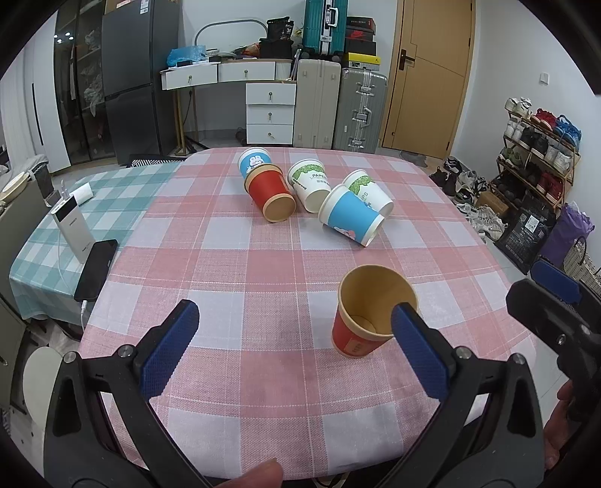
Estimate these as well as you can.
Input: If you reflected this image in a mirror held along its bottom edge, would the reflection show the red cup at pixel <266, 187> to the left or right of the white-and-green cup at pixel <357, 182>?
Output: Left
Input: In image coordinates where x increases rightward, what sign, positive or negative, does the horizontal displacement from the white-and-green cup at pixel <357, 182> to the red cup at pixel <266, 187> have?
Output: Negative
